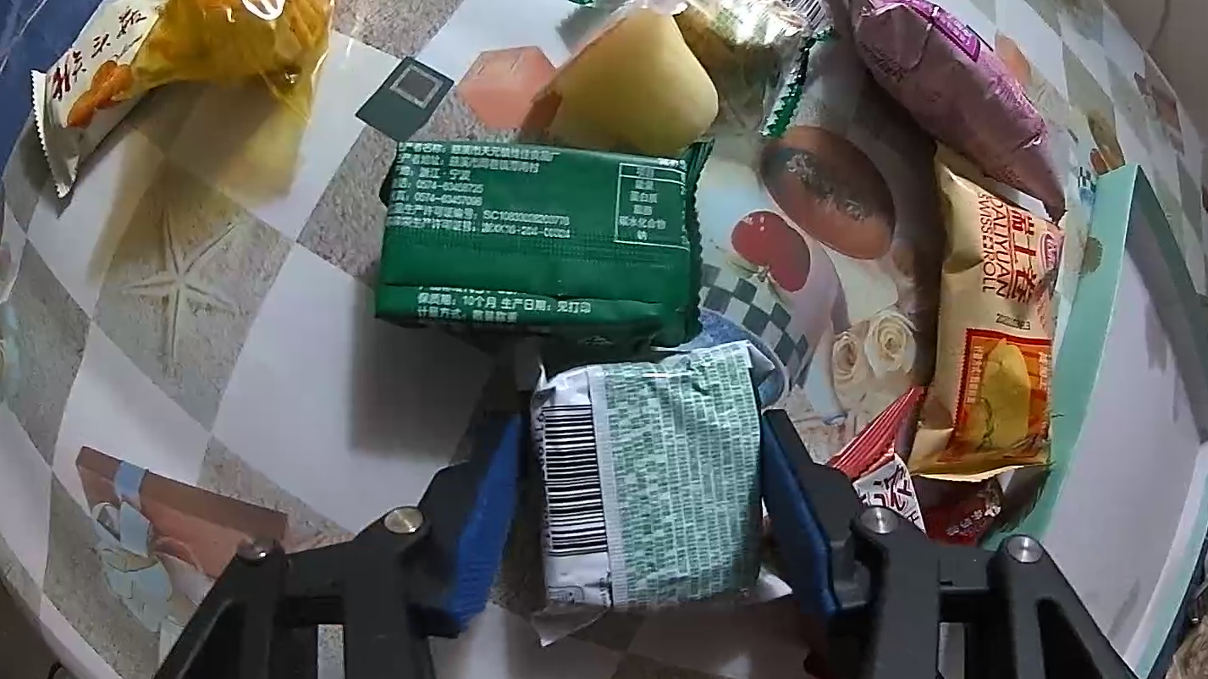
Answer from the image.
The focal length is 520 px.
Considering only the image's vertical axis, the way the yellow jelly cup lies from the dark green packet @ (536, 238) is up.
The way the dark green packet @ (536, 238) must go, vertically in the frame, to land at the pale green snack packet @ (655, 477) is down.
